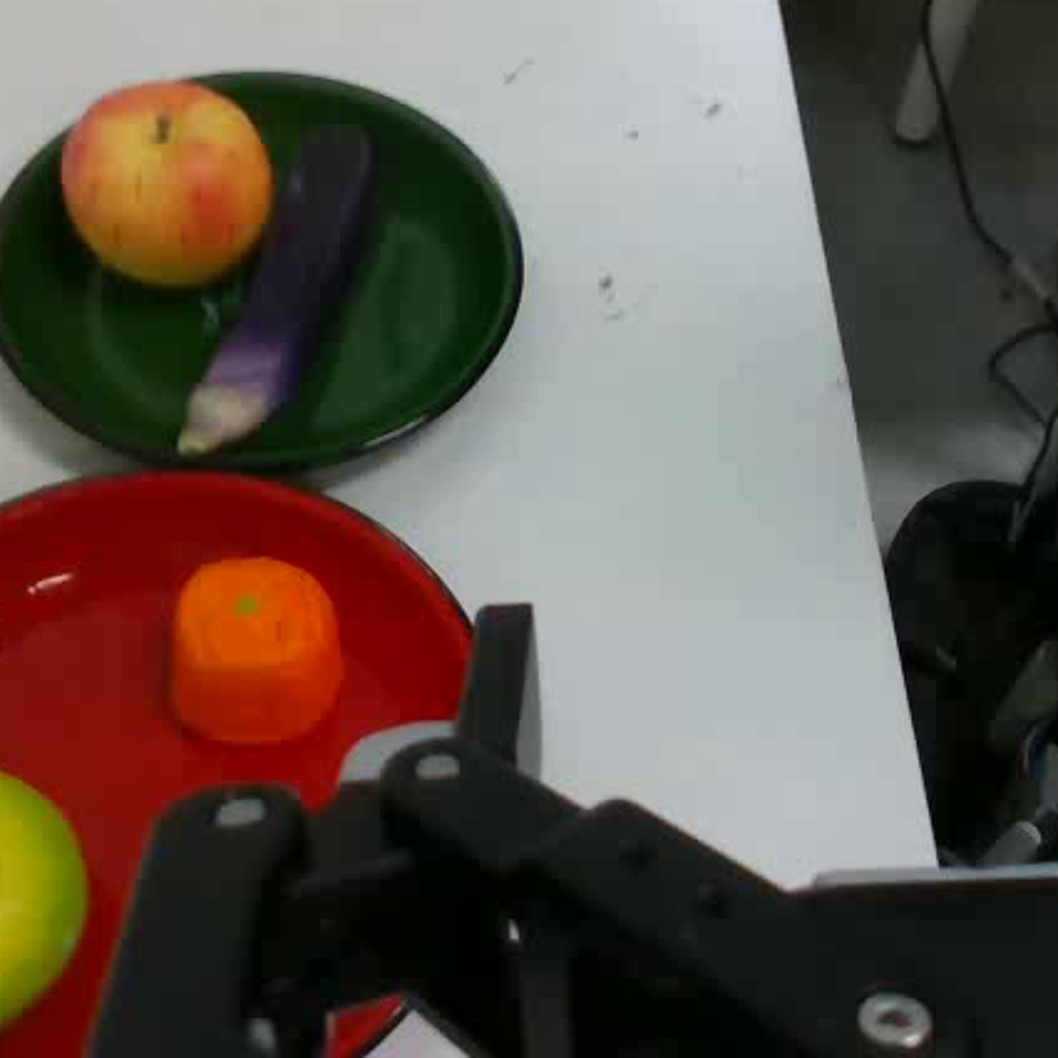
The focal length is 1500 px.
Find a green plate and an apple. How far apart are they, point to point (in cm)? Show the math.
Green plate: at (108, 351), depth: about 63.8 cm
Apple: at (162, 162), depth: about 60.9 cm
Gap across the image: about 8.1 cm
Depth gap = 63.8 - 60.9 = 2.9 cm
Distance = sqrt(gap across the image^2 + depth gap^2) = sqrt(8.1^2 + 2.9^2) = 8.6 cm
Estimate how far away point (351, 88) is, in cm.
70.5
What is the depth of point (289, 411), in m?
0.625
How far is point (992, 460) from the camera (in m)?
1.365
